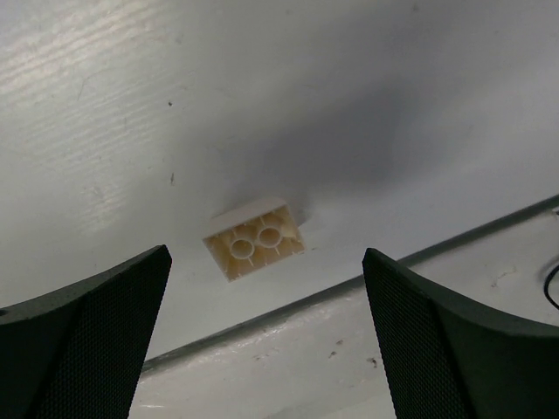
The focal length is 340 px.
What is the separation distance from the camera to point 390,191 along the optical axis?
0.201 metres

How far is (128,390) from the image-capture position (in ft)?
0.367

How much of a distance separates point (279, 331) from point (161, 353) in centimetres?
8.4

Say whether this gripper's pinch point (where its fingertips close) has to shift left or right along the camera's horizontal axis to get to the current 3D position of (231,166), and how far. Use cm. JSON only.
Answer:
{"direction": "left", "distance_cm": 1.9}

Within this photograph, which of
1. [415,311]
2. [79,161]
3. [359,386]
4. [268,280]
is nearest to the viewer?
[415,311]

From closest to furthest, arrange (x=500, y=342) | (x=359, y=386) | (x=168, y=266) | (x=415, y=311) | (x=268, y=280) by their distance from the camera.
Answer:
(x=500, y=342) → (x=415, y=311) → (x=168, y=266) → (x=268, y=280) → (x=359, y=386)

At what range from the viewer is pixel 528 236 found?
0.715ft

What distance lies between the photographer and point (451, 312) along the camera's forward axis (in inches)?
3.13

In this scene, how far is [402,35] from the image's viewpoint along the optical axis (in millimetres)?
164

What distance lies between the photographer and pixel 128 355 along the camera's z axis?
0.367 ft

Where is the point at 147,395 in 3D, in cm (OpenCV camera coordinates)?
(-9.5, 13.3, 24.4)

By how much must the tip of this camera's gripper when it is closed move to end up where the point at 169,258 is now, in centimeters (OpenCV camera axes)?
(-4.3, 0.4, 0.4)

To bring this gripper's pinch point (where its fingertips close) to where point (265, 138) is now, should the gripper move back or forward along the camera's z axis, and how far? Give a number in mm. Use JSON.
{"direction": "forward", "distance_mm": 30}

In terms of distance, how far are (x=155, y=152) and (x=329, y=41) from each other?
0.337ft

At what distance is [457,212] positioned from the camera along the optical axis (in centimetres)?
21.2

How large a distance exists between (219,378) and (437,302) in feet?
0.664

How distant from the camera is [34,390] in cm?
6.9

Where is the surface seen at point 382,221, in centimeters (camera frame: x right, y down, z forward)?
(6.4, 0.6, 20.9)

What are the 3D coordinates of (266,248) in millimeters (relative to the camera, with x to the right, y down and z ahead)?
(-6, 20, 183)

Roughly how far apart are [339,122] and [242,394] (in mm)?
206

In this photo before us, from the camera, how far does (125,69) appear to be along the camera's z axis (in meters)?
0.158

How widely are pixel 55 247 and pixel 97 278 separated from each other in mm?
115

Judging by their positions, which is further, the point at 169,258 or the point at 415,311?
the point at 169,258

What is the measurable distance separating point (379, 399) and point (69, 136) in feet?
0.936

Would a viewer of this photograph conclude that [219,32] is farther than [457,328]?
Yes

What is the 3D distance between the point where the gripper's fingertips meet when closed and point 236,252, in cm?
3.7

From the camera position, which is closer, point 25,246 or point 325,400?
point 25,246
